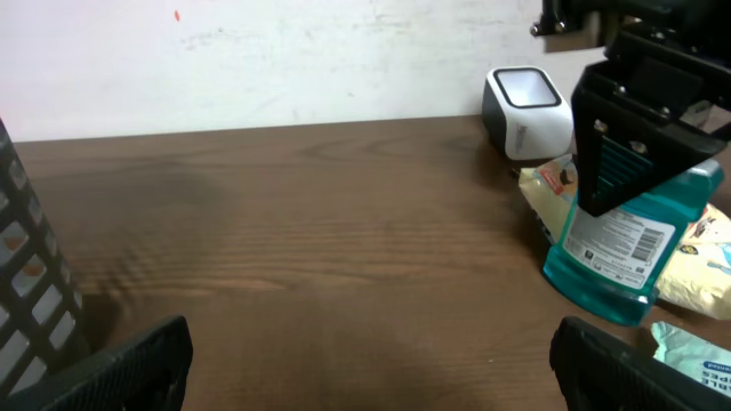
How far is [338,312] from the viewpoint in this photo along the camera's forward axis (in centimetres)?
29.2

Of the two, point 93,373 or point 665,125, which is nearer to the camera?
point 93,373

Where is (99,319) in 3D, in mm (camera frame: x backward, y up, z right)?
(-290, -89, -212)

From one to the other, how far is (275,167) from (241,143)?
97mm

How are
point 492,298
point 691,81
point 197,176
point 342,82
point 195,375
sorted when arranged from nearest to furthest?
point 691,81 → point 195,375 → point 492,298 → point 197,176 → point 342,82

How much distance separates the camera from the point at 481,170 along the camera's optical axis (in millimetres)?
464

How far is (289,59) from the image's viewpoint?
533mm

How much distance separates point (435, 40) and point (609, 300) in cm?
42.0

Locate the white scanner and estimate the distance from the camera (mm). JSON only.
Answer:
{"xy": [524, 109], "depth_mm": 457}

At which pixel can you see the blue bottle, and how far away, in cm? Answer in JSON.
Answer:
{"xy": [623, 244], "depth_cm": 24.2}

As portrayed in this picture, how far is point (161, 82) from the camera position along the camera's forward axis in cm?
53.2

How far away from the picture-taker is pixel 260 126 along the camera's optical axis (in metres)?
0.585

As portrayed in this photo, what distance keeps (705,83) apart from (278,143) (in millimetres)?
471

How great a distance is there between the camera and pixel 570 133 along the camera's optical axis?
18.07 inches

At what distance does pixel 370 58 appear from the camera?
54.4cm

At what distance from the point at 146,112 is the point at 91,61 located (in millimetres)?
90

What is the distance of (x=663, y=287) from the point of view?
0.270 metres

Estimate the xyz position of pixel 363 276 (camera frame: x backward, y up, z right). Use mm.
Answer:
(-322, -61, -4)

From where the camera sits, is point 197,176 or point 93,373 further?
point 197,176
